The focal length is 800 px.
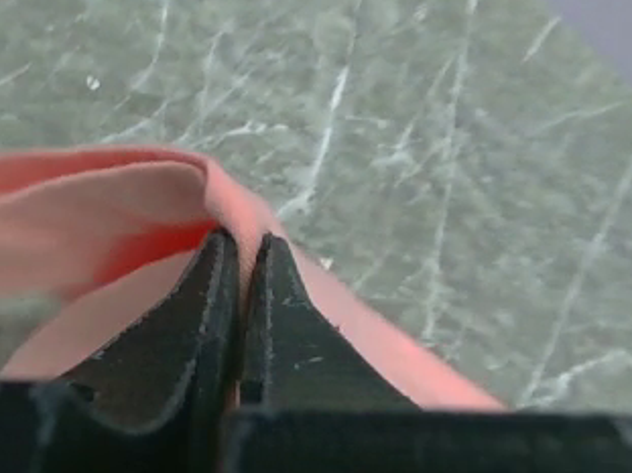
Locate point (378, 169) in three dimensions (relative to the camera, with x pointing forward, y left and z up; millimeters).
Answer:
(522, -41, 45)

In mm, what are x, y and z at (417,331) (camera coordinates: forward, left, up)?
(531, -66, -61)

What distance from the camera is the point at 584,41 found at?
0.665 metres

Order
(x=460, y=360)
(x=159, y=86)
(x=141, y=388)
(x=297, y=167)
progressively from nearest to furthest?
(x=141, y=388), (x=159, y=86), (x=297, y=167), (x=460, y=360)

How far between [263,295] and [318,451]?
78 mm

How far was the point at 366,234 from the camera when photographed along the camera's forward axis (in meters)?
0.513

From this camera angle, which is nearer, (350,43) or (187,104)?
(187,104)

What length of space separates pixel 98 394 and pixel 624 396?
64.6 cm

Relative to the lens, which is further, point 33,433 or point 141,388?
point 141,388

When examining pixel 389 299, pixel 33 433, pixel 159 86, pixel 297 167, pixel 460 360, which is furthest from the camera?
pixel 460 360

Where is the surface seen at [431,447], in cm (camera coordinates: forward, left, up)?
(3.4, -0.5, -0.9)

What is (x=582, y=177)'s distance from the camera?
0.647 meters

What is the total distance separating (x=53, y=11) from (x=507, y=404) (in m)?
0.396

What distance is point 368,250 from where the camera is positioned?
1.682ft

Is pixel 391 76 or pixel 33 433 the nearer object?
pixel 33 433

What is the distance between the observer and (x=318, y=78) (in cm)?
49.8

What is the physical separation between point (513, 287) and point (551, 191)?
89 millimetres

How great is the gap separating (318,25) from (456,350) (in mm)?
236

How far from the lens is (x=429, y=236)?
1.786 feet

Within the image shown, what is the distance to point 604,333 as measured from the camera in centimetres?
64.5

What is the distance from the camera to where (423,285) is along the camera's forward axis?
0.537 m

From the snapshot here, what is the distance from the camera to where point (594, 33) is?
0.658 metres

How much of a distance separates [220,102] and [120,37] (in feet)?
0.224
